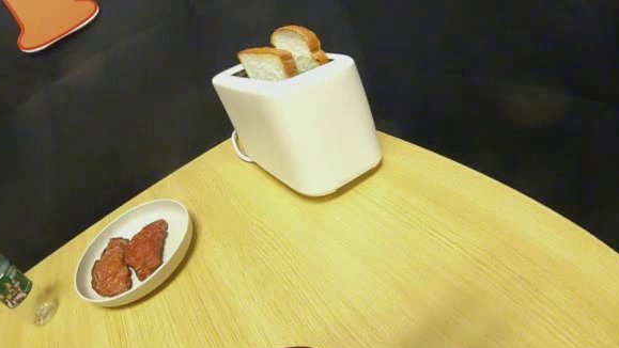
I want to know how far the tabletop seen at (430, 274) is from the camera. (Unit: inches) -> 10.4 in.
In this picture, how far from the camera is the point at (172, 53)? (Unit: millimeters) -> 563 mm.
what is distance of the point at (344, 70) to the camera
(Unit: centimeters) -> 32.4 cm.
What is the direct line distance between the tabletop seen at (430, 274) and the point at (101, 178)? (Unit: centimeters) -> 58.1 cm.
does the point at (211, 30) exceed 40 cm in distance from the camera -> Yes.
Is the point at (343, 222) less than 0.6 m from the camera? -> Yes.
